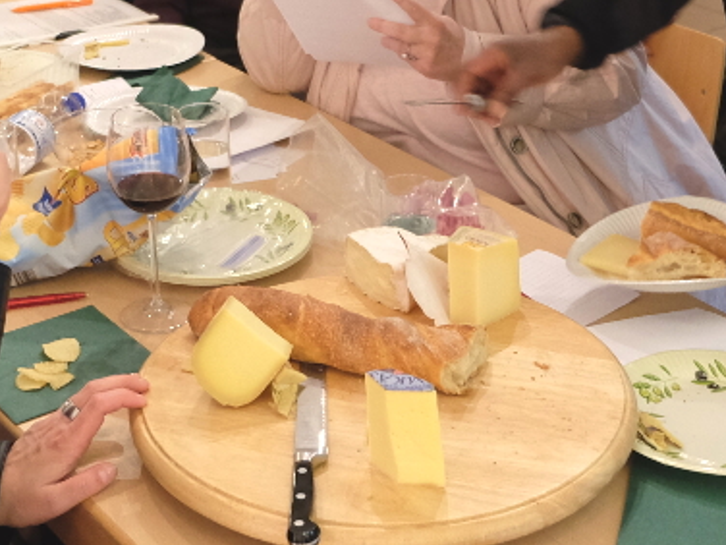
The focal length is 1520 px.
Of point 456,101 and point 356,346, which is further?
point 456,101

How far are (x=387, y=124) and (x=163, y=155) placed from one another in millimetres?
912

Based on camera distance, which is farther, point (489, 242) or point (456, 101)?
point (456, 101)

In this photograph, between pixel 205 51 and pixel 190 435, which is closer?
pixel 190 435

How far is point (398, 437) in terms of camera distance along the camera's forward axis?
141 cm

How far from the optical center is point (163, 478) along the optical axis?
150 centimetres

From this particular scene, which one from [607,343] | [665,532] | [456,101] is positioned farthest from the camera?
[456,101]

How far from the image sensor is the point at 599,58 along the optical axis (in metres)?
2.24

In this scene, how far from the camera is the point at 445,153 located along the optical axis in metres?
2.64

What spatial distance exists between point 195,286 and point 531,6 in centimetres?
87

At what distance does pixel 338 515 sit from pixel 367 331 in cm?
28

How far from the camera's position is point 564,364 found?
163 cm

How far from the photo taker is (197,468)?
147cm

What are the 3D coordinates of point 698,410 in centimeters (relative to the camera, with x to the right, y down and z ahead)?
(36, 15, 162)

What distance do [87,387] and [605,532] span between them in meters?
0.55

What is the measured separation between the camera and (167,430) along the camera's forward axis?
5.06ft

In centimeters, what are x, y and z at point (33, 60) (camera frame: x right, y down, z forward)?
(-59, -38, 276)

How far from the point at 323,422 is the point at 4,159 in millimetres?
442

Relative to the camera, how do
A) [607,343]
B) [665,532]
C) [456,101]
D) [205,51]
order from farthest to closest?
[205,51]
[456,101]
[607,343]
[665,532]

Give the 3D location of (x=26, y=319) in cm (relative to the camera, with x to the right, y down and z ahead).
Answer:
(-42, 6, 191)

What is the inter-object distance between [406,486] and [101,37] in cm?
176

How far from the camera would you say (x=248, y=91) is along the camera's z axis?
8.87 feet

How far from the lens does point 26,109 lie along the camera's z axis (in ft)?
7.73
